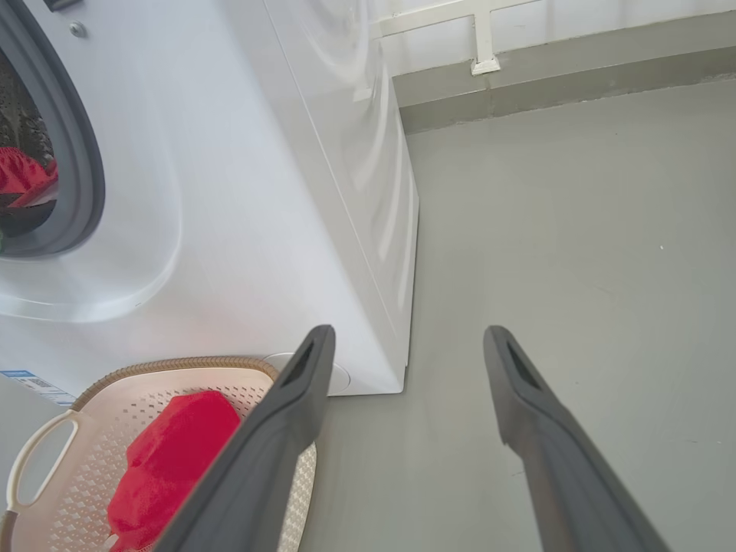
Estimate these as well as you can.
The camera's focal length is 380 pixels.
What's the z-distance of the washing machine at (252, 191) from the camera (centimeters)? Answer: The camera is 27.7cm from the washing machine at (252, 191).
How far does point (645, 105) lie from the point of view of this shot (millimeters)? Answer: Roughly 838mm.
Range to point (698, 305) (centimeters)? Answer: Looks like 45.7cm.
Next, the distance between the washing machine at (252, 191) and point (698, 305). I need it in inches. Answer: Roughly 21.9in.
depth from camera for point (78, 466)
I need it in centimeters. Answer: It's about 44.1cm away.
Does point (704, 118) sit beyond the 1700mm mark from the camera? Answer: no
